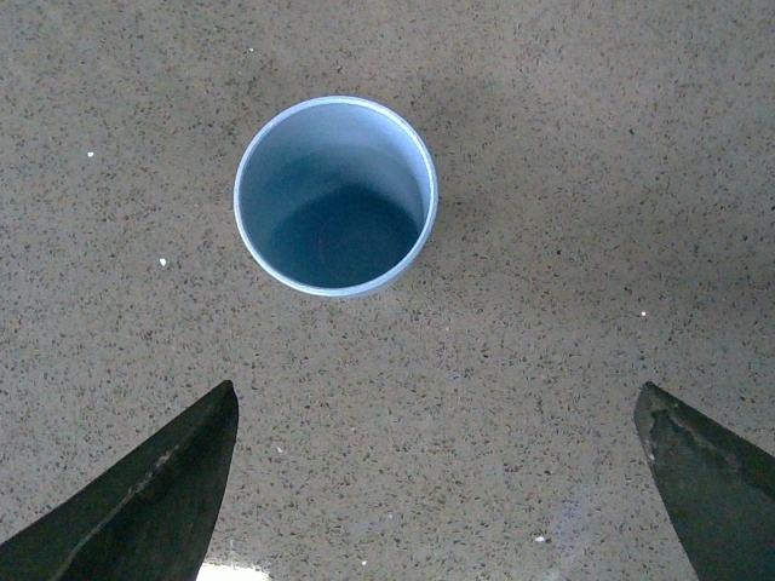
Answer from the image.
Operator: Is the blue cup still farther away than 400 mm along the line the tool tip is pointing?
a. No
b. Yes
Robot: a. No
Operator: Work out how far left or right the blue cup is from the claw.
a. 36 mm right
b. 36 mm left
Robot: b. 36 mm left
